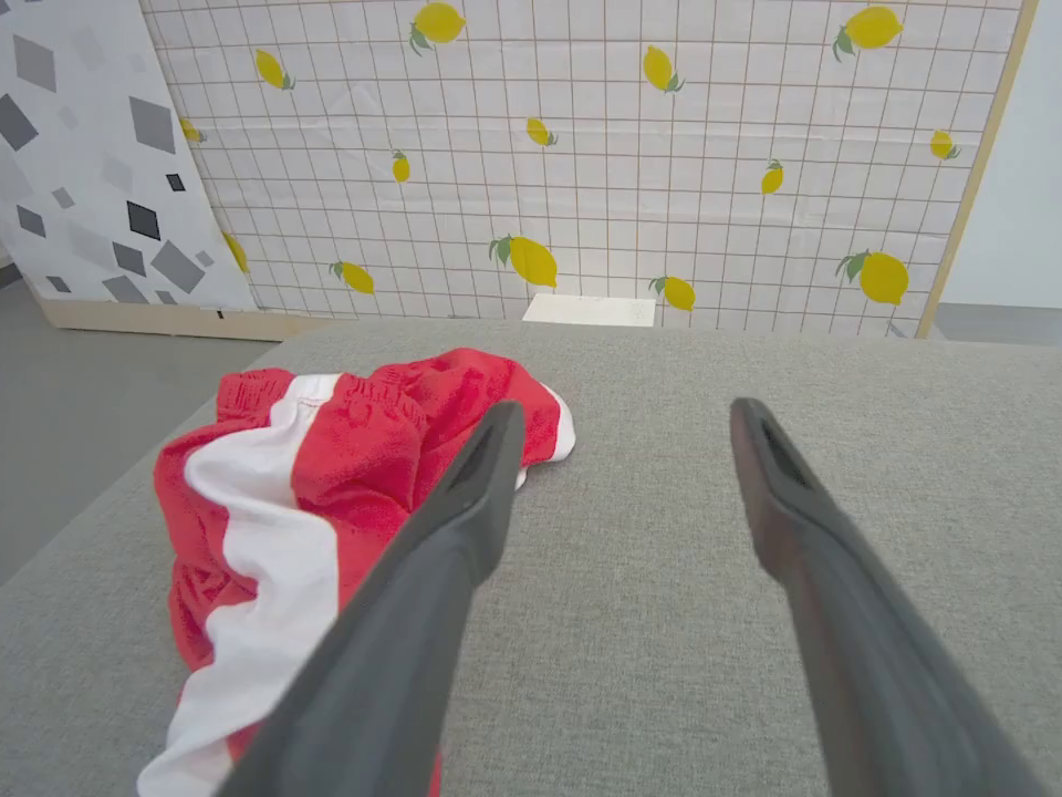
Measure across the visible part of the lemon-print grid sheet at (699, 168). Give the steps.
True size ≈ 123.7 cm
Edges: (199, 168), (970, 168)
Size in pixels = 970 - 199 = 771 px
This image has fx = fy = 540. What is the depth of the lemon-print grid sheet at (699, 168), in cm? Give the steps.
Distance from the camera = focal length × true size / size in pixels = 540 × 123.7 / 771 = 86.6 cm
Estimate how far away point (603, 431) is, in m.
0.329
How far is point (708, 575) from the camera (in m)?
0.244
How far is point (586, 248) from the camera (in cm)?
92.4
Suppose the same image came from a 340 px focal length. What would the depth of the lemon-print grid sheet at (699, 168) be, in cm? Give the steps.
Distance from the camera = focal length × true size / size in pixels = 340 × 123.7 / 771 = 54.5 cm
